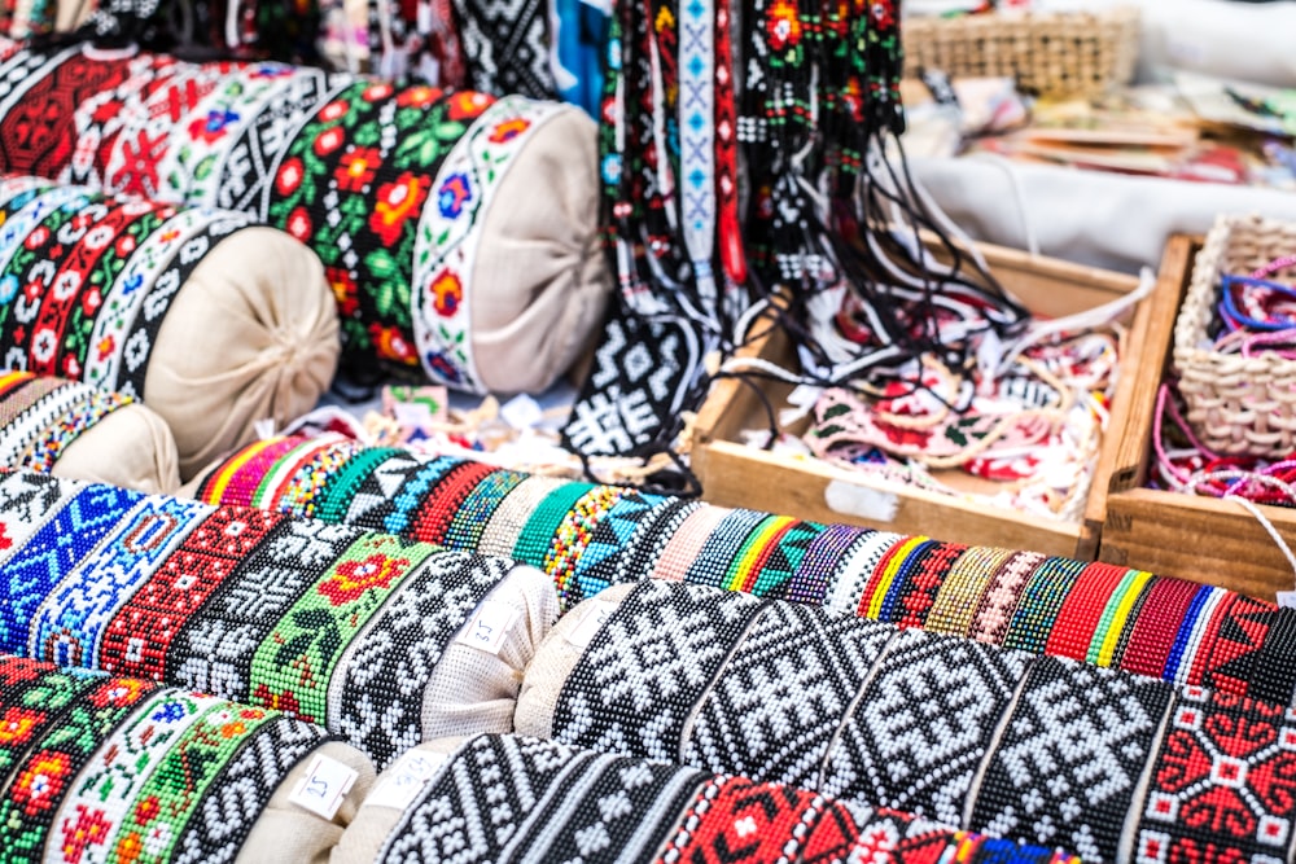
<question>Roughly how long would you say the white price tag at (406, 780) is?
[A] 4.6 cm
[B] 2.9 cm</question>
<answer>[B]</answer>
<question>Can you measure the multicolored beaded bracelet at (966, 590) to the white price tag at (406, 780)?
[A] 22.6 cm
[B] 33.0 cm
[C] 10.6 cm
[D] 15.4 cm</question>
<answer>[A]</answer>
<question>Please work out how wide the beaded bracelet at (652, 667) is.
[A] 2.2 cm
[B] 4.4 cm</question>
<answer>[B]</answer>
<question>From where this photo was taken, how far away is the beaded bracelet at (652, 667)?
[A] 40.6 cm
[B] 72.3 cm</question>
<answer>[B]</answer>
